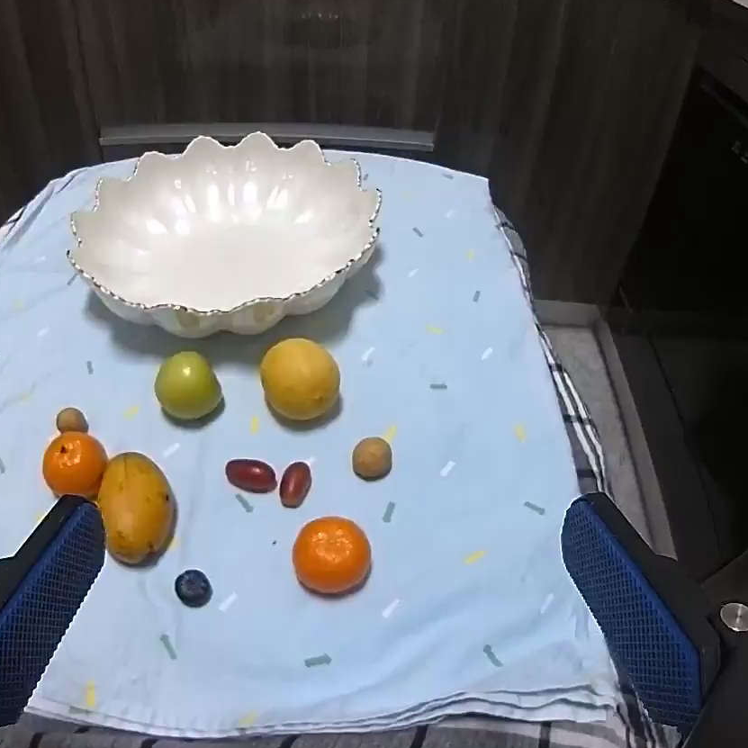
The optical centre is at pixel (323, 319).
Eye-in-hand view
pos of the green apple relative to cam, x forward, y right, z up, in m Answer: (0.375, -0.101, -0.035)
